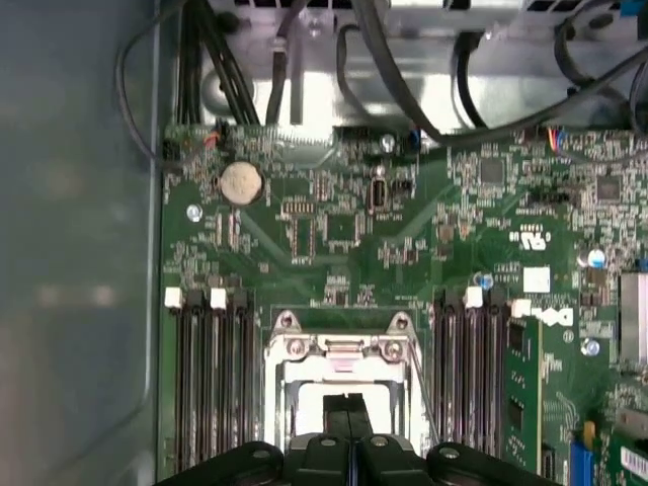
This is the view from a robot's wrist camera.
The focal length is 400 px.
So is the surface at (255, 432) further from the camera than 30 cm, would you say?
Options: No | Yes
No
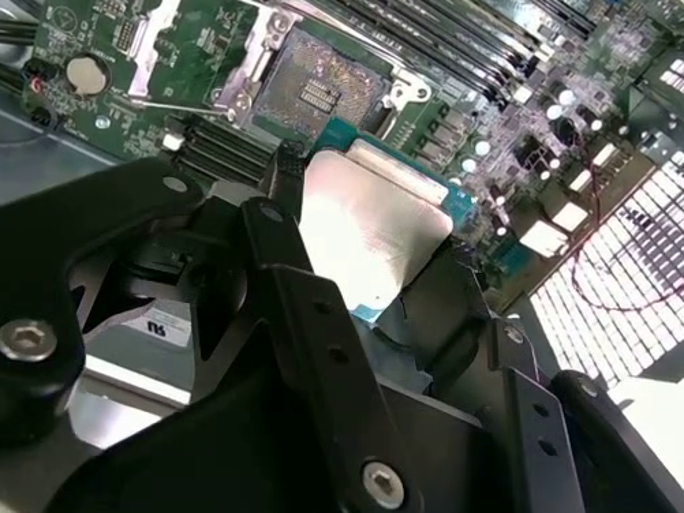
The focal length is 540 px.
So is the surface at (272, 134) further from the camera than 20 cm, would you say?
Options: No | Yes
Yes
